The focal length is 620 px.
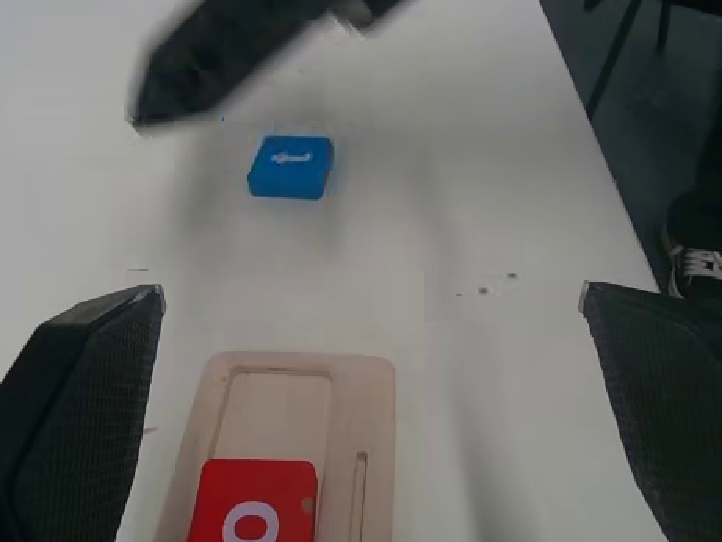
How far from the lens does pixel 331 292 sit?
231 mm

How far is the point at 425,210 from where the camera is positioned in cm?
26.0

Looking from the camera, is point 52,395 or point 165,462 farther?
point 165,462

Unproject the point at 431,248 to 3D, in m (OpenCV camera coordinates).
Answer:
(0.027, -0.009, 0.246)

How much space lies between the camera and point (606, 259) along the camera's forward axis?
235 millimetres

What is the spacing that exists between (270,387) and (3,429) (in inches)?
5.58

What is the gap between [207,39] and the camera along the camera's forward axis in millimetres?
187

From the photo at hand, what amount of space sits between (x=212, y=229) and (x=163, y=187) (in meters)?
0.040

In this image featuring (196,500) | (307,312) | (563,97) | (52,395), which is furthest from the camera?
(563,97)

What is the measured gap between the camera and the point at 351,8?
186mm

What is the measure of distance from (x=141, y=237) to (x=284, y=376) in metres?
0.099

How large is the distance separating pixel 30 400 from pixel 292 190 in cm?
20.5

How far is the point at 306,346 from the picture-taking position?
213 mm

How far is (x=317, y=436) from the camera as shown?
18.7cm

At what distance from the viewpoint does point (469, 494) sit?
17.9 centimetres

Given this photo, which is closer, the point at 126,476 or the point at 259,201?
the point at 126,476

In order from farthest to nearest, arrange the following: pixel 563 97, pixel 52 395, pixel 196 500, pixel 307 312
pixel 563 97
pixel 307 312
pixel 196 500
pixel 52 395

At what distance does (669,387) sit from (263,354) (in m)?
0.147

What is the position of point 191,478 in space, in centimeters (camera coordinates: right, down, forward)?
(-4.8, 5.9, 17.5)

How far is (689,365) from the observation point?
80 millimetres

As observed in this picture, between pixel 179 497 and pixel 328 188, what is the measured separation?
5.67 inches

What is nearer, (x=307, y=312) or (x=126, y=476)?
(x=126, y=476)

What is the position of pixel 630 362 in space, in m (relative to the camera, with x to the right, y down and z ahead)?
(0.040, 0.014, 0.095)
